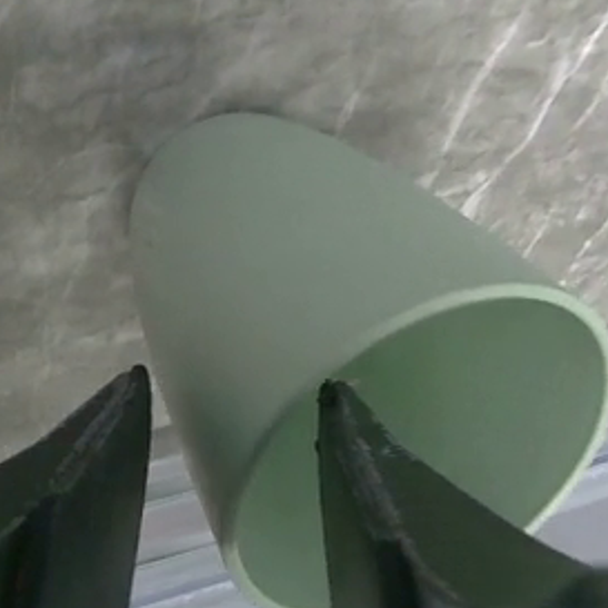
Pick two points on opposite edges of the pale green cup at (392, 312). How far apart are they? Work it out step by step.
Physical size ≈ 6.5 cm
Edges: (169, 414), (518, 256)
Size in the image = √((518 - 169)² + (414 - 256)²) = 383 px
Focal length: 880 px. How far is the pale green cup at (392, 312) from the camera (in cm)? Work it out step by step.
Depth = focal length · physical size / size in the image = 880 · 6.5 / 383 = 14.9 cm
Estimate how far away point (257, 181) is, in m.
0.17
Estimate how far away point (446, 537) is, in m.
0.08
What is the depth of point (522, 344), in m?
0.17
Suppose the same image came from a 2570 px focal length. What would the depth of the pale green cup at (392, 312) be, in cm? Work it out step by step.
Depth = focal length · physical size / size in the image = 2570 · 6.5 / 383 = 43.6 cm
